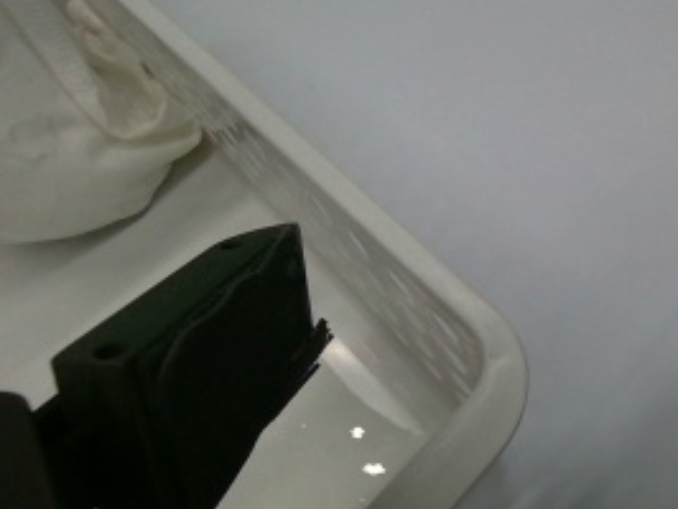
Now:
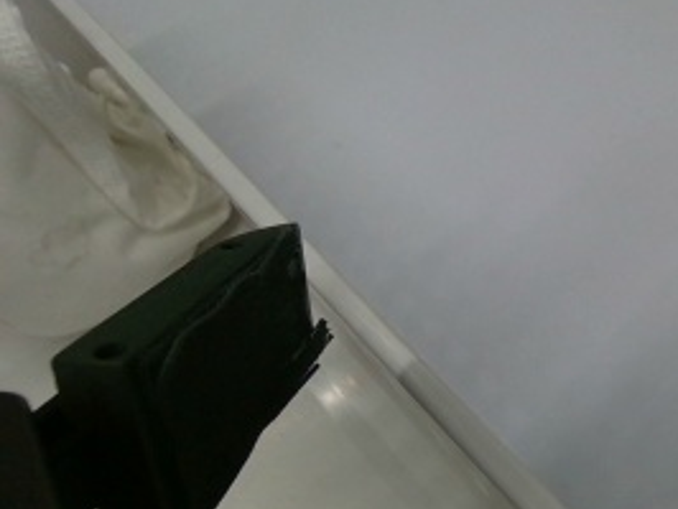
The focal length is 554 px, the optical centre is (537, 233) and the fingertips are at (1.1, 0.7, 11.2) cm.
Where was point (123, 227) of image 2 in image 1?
[92, 134]
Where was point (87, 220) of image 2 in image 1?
[55, 120]
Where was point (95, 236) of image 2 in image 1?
[63, 138]
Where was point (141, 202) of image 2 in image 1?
[110, 112]
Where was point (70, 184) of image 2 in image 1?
[38, 83]
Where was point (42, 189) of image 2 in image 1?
[9, 83]
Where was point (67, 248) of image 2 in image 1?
[34, 143]
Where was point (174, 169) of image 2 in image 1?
[147, 93]
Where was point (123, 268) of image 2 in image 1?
[91, 173]
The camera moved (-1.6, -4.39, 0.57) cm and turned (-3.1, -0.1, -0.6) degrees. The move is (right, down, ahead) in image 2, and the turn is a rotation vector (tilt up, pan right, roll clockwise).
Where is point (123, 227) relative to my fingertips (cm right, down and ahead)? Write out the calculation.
Match in image 1: (92, 134)
Lens distortion: small
Corrected for the turn = (92, 134) rotated by (3.1, 0.1, 0.6) degrees = (90, 98)
Disparity in y = 98 - 227 = -129 px
Pixels from centre = 98 - 233 = -135 px
Depth = (focal length · move down - pixels from centre · move ahead) / disparity = (554 · (-4.39) - (-135) · 0.57) / (-129) = (-2432.06 - (-76.95)) / (-129) = -2355.11 / (-129) = 18.3 cm
Right of the camera ≈ -13.9 cm
Down from the camera ≈ -0.2 cm
From the fingertips = (right, down, depth) - fingertips = (-13.9, -0.2, 18.3) - (1.1, 0.7, 11.2) = (-15.0, -0.9, 7.1) cm
If I closed now, would that point be between the fingertips? no
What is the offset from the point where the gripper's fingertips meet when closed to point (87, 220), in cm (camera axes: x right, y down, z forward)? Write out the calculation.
Match in image 1: (55, 120)
Lens distortion: small
Corrected for the turn = (55, 120) rotated by (3.1, 0.1, 0.6) degrees = (52, 83)
Disparity in y = 83 - 220 = -137 px
Pixels from centre = 83 - 233 = -150 px
Depth = (focal length · move down - pixels from centre · move ahead) / disparity = (554 · (-4.39) - (-150) · 0.57) / (-137) = (-2432.06 - (-85.5)) / (-137) = -2346.56 / (-137) = 17.1 cm
Right of the camera ≈ -14.1 cm
Down from the camera ≈ -0.4 cm
From the fingertips = (right, down, depth) - fingertips = (-14.1, -0.4, 17.1) - (1.1, 0.7, 11.2) = (-15.2, -1.1, 5.9) cm
If I closed now, would that point be between the fingertips? no
